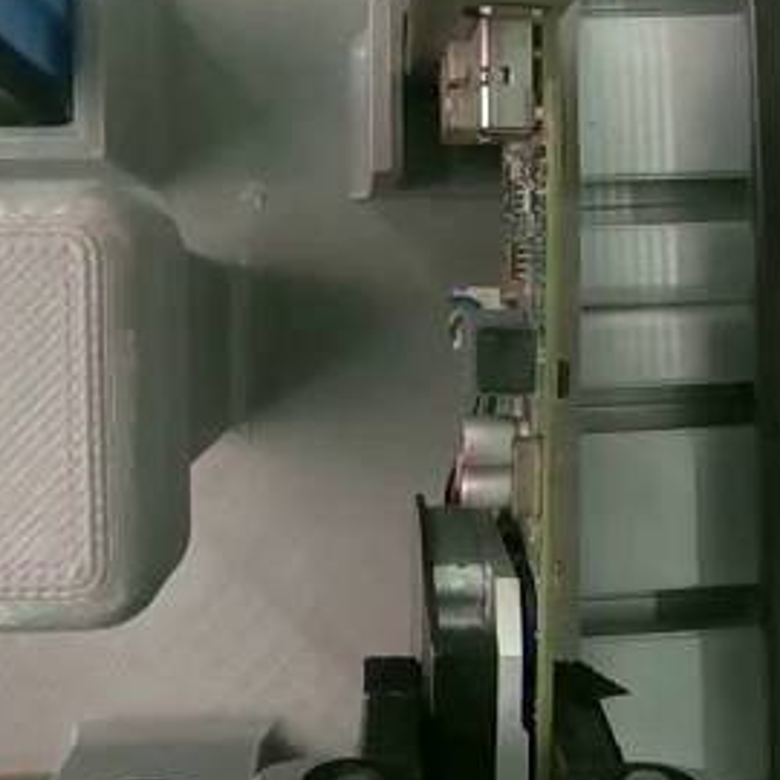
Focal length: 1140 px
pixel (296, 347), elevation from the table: 0.0 in.
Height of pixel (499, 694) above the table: 3.3 in.
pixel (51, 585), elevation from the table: 5.6 in.
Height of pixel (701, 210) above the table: 0.0 in.
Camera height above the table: 8.4 in.
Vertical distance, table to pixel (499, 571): 3.1 in.
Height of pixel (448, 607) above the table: 3.2 in.
